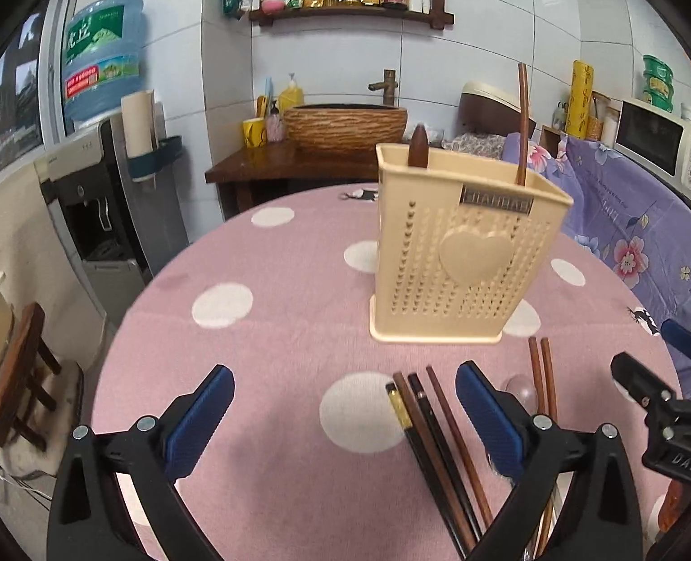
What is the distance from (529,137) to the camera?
29.69 inches

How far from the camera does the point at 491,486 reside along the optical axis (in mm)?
135

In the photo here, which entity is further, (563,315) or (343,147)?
(343,147)

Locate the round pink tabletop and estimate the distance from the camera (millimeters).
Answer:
(272, 344), 238 millimeters

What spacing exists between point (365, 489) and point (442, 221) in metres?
0.181

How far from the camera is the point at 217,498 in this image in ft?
0.419

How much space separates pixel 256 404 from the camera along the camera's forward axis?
19.0 cm

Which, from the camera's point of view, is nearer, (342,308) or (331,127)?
(342,308)

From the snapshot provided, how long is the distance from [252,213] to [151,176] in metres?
0.379

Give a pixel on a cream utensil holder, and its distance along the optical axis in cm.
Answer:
[461,254], 17.5 cm

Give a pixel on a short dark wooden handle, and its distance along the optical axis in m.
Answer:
[419,147], 0.181 m

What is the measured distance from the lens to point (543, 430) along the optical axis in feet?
0.180

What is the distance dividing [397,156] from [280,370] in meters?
0.197

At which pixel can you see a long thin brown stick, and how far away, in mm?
(523, 119), 175 mm

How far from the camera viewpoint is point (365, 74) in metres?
0.854

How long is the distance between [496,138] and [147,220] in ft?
3.753

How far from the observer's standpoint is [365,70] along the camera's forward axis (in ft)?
2.765

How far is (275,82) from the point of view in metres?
0.875

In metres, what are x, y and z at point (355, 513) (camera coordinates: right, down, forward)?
(0.007, 0.148, 0.129)

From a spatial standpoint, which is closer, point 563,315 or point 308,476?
point 308,476

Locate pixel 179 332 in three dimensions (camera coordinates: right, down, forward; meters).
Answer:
(-0.170, 0.052, 0.242)
